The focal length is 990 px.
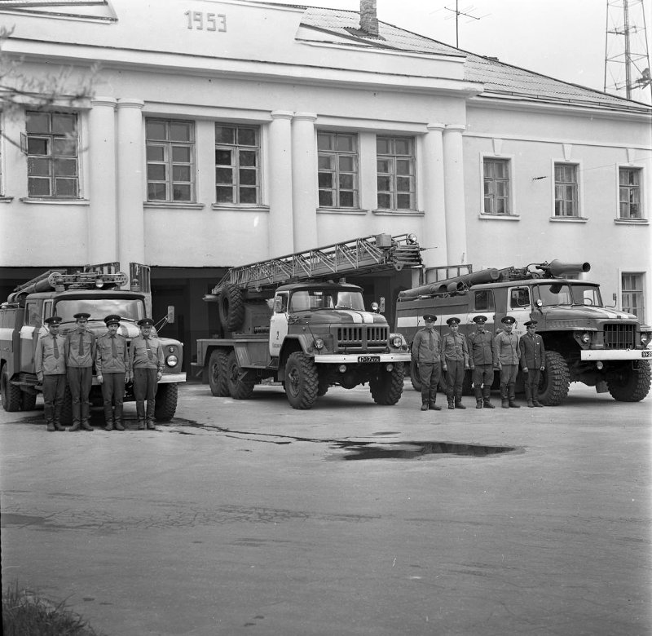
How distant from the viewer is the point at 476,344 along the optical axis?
17156 mm

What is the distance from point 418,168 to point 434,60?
2950 mm

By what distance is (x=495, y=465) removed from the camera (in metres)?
10.0

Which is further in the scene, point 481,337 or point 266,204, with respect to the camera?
point 266,204

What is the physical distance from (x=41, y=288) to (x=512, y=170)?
15.6m

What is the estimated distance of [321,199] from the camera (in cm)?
2661

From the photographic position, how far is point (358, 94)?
26.5 meters

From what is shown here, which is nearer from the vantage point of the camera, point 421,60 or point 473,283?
point 473,283

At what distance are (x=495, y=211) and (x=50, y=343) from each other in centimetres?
1751

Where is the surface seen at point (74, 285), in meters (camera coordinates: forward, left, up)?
(16.97, 4.31, 0.55)

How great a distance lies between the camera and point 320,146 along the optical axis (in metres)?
26.7

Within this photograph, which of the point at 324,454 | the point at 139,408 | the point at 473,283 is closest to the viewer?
the point at 324,454

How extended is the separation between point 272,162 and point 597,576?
20.9m

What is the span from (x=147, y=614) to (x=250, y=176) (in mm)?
21689

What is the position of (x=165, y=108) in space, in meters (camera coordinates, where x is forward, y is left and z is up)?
(24.48, 3.98, 5.16)

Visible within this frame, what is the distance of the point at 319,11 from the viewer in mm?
20703

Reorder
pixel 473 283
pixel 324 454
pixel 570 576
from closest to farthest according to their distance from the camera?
pixel 570 576, pixel 324 454, pixel 473 283

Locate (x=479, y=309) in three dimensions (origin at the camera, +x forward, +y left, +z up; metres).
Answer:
(19.41, -3.01, 0.17)

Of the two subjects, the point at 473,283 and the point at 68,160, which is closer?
the point at 473,283

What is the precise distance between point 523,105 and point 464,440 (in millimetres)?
18692

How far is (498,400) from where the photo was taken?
61.2ft

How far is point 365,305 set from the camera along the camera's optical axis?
20.7 metres

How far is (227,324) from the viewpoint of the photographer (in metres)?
20.8
